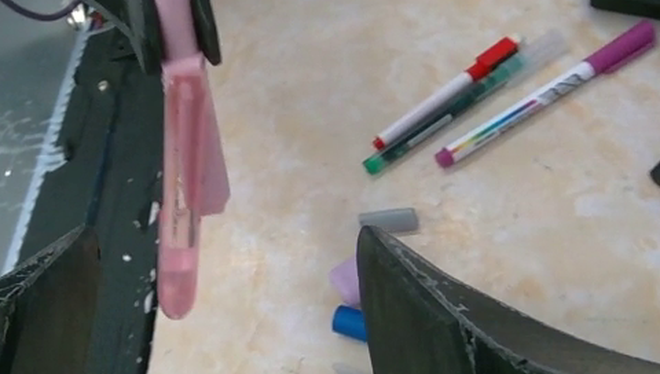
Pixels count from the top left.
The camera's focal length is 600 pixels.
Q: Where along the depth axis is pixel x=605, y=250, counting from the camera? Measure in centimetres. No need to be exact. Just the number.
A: 31
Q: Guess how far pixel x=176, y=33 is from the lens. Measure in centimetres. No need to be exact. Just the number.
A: 16
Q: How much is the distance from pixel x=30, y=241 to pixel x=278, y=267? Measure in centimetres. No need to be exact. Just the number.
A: 20
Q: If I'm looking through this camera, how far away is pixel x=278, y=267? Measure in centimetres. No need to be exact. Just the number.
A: 35
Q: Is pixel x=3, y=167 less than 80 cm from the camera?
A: yes
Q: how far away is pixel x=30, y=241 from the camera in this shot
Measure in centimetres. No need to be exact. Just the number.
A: 41
